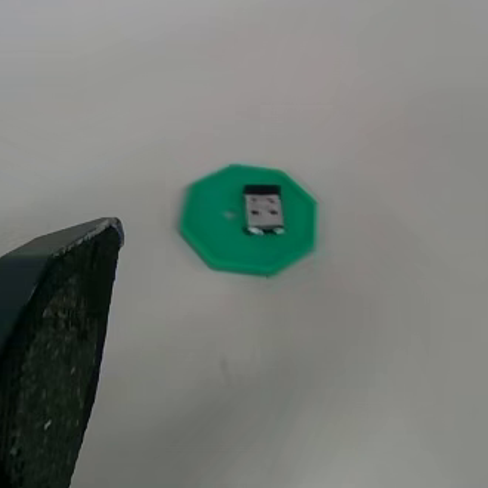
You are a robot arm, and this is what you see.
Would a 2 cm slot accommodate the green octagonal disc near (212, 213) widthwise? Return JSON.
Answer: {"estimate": false}
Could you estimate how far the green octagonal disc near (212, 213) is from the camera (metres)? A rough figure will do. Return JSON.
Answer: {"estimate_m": 0.20}
